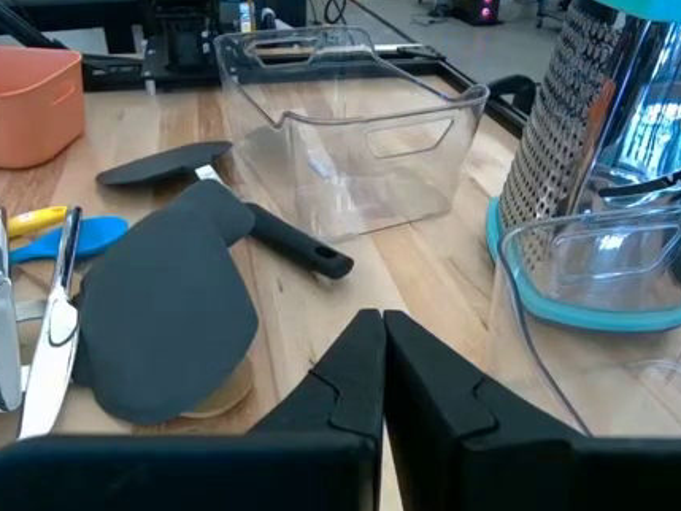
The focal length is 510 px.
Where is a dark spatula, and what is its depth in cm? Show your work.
Location: (169, 321)
Edge pixels: (91, 387), (229, 256)
Size in pixels = √((229 − 91)² + (387 − 256)²) = 190 px
Real size ≈ 10.4 cm
Depth = focal length × real size / size in pixels = 510 × 10.4 / 190 = 27.9 cm
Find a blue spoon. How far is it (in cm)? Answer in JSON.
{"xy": [102, 230], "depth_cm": 39.0}
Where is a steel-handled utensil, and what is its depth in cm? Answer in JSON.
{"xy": [53, 362], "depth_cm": 27.5}
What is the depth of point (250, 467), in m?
0.034
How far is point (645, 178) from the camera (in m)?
0.281
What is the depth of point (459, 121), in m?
0.393
